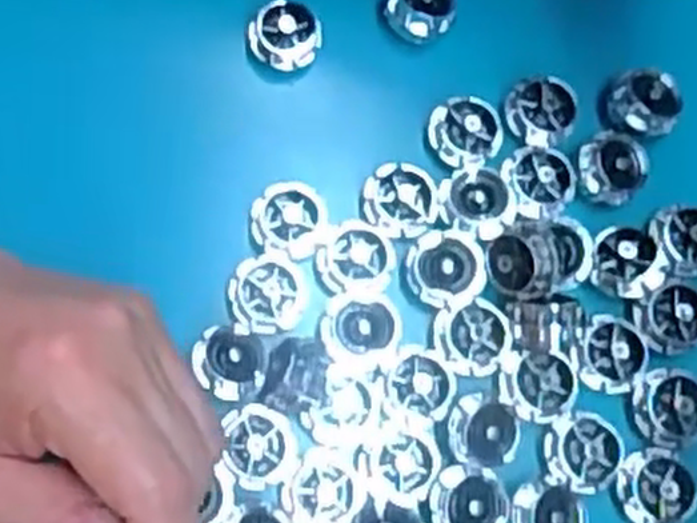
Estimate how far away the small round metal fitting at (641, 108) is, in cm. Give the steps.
Endpoints: (600, 104), (683, 104)
Physical span ~ 2.9 cm
Span in pixels = 683 - 600 = 83 px
Focal length ~ 1030 px
Depth = focal length * physical span / span in pixels = 1030 * 2.9 / 83 = 36.0 cm
